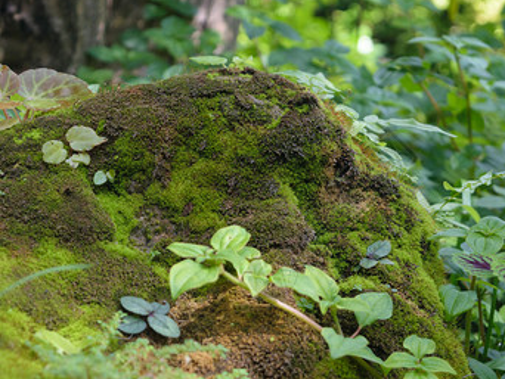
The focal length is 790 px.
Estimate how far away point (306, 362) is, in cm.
66.8
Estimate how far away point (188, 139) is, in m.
0.80
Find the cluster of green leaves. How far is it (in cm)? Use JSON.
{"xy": [139, 367], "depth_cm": 58.4}
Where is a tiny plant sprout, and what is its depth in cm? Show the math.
Position in the image: (149, 316)
Endpoints: (120, 303), (179, 328)
Size in the image = √((179 - 120)² + (328 - 303)²) = 64 px
Physical size ≈ 5.3 cm
Depth = focal length × physical size / size in the image = 790 × 5.3 / 64 = 65.4 cm
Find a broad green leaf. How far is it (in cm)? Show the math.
Position in the image: (50, 89)
Endpoints: (19, 87), (92, 93)
Size in the image = √((92 - 19)² + (93 - 87)²) = 73 px
Physical size ≈ 7.3 cm
Depth = focal length × physical size / size in the image = 790 × 7.3 / 73 = 79.0 cm
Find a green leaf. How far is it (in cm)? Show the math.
Position in the image: (347, 345)
Endpoints: (321, 334), (381, 360)
Size in the image = √((381 - 321)² + (360 - 334)²) = 65 px
Physical size ≈ 5.2 cm
Depth = focal length × physical size / size in the image = 790 × 5.2 / 65 = 63.2 cm
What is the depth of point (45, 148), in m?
0.75
